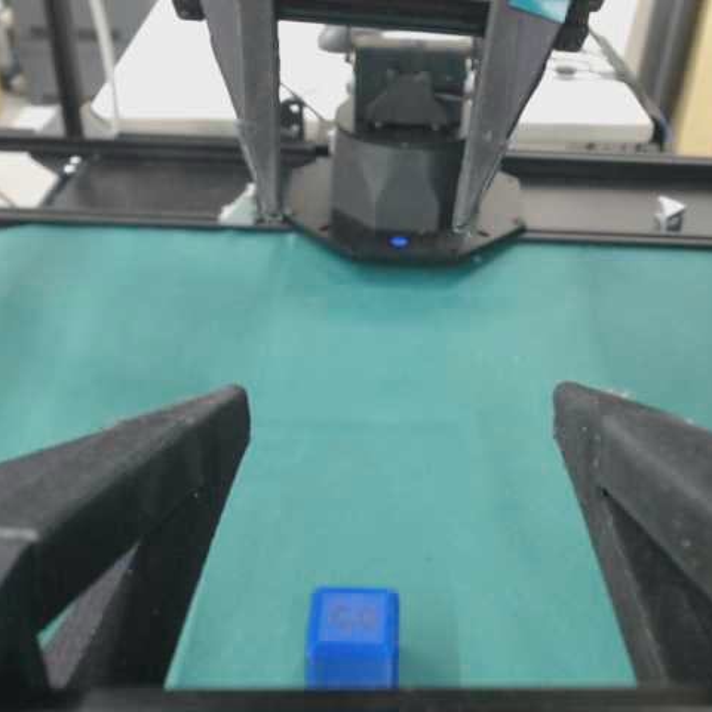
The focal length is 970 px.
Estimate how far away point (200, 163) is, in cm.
85.5
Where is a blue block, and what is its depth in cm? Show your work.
Location: (355, 622)
Endpoints: (307, 637), (398, 637)
Span in pixels = 398 - 307 = 91 px
Actual span ≈ 3.8 cm
Distance from the camera = focal length × actual span / span in pixels = 970 × 3.8 / 91 = 40.5 cm
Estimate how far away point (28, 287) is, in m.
0.67
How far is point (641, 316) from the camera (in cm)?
69.0
